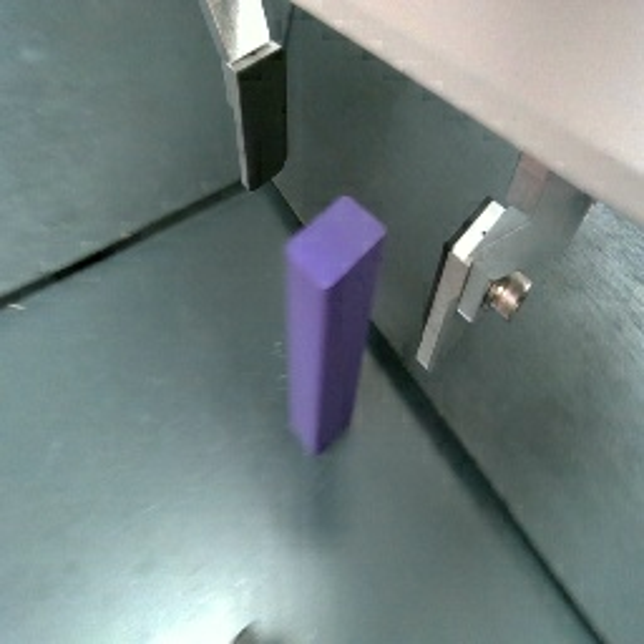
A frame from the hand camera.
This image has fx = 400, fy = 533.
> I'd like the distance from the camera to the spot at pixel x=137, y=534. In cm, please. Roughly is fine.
19 centimeters
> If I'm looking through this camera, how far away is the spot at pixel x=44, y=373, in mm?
224 millimeters
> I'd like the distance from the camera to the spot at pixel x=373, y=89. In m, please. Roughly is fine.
0.25 meters
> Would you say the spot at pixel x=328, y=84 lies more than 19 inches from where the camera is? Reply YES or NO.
NO
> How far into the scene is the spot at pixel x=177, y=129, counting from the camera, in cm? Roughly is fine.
28 centimeters
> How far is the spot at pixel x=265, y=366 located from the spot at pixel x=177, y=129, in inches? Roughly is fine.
6 inches
